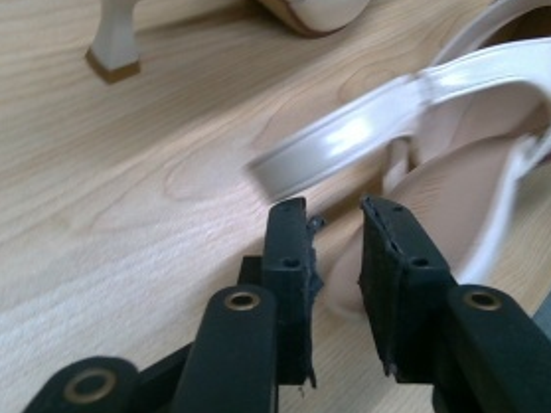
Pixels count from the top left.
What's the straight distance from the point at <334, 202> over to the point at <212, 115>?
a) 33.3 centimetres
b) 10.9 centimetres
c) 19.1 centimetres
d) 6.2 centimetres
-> d
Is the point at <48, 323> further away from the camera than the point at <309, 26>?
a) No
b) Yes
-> a
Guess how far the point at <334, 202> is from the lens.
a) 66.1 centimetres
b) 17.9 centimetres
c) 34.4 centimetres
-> b
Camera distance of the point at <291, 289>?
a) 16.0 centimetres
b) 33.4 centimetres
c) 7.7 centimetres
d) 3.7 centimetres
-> c
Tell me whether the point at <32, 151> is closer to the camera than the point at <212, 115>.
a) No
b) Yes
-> b
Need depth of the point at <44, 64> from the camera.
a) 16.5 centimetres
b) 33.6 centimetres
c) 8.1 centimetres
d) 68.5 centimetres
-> a
